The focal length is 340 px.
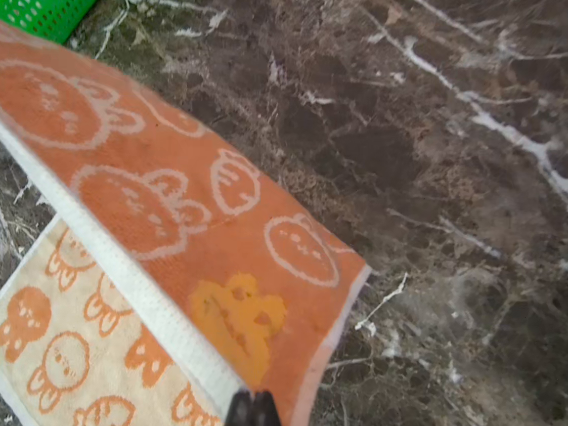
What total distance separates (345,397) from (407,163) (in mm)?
176

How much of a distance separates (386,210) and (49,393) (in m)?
0.325

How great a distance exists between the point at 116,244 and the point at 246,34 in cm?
28.2

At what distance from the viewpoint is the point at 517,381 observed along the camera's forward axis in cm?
24.7

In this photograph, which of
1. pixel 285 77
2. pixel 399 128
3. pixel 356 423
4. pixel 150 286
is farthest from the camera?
pixel 285 77

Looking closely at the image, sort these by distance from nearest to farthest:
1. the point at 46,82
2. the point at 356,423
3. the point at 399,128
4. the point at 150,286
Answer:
the point at 150,286 < the point at 46,82 < the point at 356,423 < the point at 399,128

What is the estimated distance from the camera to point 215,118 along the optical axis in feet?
1.036

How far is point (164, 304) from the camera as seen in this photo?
0.104 metres

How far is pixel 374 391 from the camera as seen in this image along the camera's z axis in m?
0.254

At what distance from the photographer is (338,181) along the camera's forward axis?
29.0 cm

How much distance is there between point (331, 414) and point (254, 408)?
7.81 inches

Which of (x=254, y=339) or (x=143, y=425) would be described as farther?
(x=143, y=425)

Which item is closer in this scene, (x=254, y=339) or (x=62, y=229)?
(x=254, y=339)

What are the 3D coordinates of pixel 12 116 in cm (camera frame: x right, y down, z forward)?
(-9.9, -3.3, 11.5)

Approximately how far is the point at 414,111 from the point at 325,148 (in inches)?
3.03

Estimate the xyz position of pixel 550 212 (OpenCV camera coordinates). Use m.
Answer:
(0.190, 0.000, 0.267)

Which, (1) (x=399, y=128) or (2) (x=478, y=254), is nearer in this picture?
(2) (x=478, y=254)

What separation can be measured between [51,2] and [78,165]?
0.292m

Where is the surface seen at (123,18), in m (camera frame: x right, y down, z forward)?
(-0.175, -0.197, 0.355)

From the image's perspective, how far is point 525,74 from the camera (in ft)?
0.951

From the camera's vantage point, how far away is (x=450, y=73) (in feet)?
0.976

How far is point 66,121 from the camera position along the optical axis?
13.4 cm

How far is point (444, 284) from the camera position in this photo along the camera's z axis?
0.867ft
